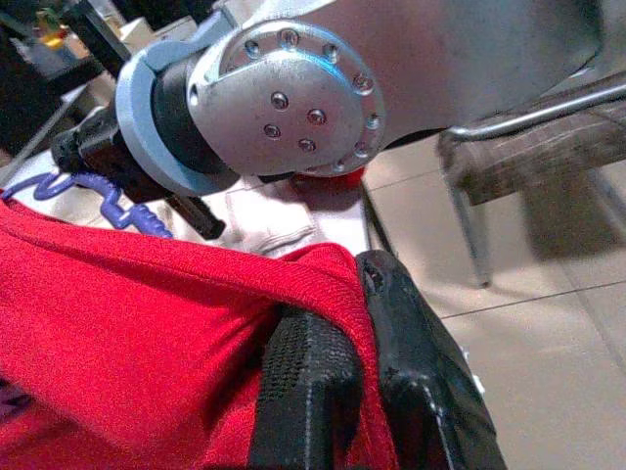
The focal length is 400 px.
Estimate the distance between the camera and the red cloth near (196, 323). 90 millimeters
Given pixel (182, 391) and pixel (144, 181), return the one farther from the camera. pixel (144, 181)
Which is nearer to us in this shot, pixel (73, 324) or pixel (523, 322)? pixel (73, 324)
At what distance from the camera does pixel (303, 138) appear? 139 millimeters
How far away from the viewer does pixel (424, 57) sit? 115 millimeters
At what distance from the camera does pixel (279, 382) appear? 62 millimeters
